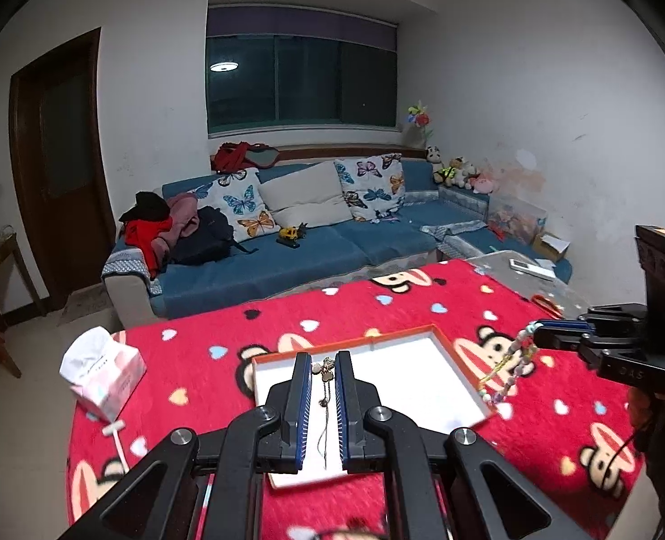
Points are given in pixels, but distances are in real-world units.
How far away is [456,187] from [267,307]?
7.310 ft

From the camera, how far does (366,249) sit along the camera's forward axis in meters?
1.534

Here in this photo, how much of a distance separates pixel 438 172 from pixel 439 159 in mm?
180

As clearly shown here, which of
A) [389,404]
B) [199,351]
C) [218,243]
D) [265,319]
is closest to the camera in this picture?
[389,404]

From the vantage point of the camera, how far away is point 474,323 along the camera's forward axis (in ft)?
1.632

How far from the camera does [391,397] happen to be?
0.359 metres

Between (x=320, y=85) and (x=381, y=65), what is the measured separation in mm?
824

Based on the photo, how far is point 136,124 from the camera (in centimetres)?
129.4

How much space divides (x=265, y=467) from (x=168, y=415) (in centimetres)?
36.4

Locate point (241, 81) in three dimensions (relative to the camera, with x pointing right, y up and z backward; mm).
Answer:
(-818, 1756, -2021)

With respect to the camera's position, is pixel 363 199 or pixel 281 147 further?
pixel 281 147

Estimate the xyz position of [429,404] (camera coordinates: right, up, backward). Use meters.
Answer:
(0.141, -0.191, -0.347)

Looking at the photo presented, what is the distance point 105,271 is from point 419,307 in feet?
4.122

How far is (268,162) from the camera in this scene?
1.843 m

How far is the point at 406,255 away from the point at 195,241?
118.7 centimetres

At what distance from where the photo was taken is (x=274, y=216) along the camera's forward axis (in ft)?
5.796

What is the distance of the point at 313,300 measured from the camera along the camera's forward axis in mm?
556

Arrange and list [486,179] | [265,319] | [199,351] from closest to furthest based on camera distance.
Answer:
[199,351]
[265,319]
[486,179]

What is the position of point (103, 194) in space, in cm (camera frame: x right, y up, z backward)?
(-156.5, 55.7, -137.1)

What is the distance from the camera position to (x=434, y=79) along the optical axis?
7.211ft

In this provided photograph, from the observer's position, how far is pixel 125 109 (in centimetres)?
119.6

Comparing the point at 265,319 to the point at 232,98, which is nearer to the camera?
the point at 265,319
